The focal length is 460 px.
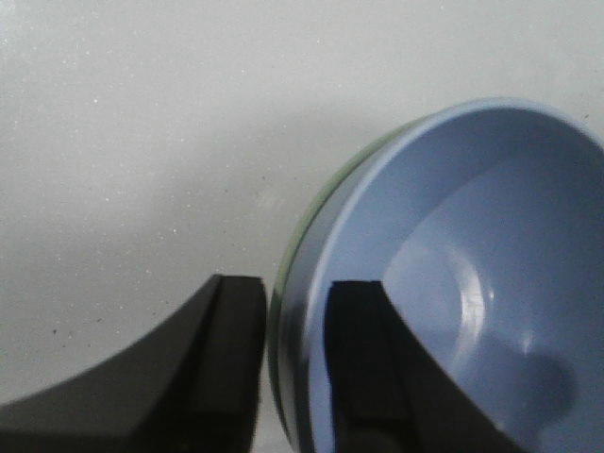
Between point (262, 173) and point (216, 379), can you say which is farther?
point (262, 173)

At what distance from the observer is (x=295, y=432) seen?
110 mm

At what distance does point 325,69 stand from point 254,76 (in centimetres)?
2.9

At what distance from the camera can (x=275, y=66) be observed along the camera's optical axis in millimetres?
187

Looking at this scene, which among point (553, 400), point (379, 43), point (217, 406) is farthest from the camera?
point (379, 43)

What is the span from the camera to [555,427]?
0.542ft

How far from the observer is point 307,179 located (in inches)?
7.49

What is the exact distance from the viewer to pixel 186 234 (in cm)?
18.2

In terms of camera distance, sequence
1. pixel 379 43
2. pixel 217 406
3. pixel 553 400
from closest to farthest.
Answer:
pixel 217 406 → pixel 553 400 → pixel 379 43

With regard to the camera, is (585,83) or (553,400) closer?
(553,400)

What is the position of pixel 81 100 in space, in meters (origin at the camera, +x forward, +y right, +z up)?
(0.174, -0.082, 0.039)

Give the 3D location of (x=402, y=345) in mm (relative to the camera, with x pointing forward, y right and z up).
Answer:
(88, 19, -27)

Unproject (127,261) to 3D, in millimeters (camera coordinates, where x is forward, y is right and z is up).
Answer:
(178, -67, -22)

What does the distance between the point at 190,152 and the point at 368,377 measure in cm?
12.7

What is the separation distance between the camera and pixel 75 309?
6.87 inches

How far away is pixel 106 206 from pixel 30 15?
74mm

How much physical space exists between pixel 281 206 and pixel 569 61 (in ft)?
0.49

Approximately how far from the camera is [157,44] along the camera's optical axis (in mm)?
179

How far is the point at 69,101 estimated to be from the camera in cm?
17.3

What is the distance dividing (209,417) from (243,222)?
0.12 metres

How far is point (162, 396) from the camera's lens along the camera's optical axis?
66mm

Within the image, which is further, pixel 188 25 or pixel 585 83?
pixel 585 83

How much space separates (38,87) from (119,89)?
2.8 cm
